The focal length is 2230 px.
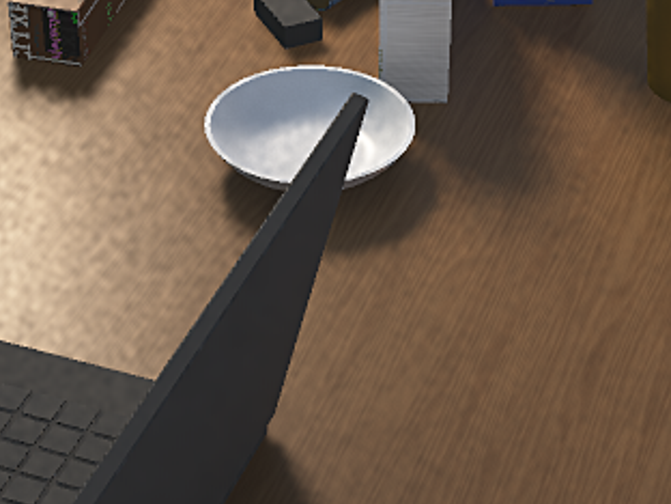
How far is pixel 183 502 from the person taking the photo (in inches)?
37.18

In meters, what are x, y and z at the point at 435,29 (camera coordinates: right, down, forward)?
(0.058, -0.130, 1.304)

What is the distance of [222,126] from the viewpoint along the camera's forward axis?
50.53 inches

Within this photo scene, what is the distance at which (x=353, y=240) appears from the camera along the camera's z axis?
122.7cm

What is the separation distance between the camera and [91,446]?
1.07 metres

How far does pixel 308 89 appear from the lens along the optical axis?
1.32 meters

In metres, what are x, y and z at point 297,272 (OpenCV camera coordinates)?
(-0.017, 0.009, 0.979)

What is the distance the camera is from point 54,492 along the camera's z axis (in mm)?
1047

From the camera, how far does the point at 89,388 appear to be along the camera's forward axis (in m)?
1.11

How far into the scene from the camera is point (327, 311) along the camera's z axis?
3.862ft

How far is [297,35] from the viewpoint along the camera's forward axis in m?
1.38
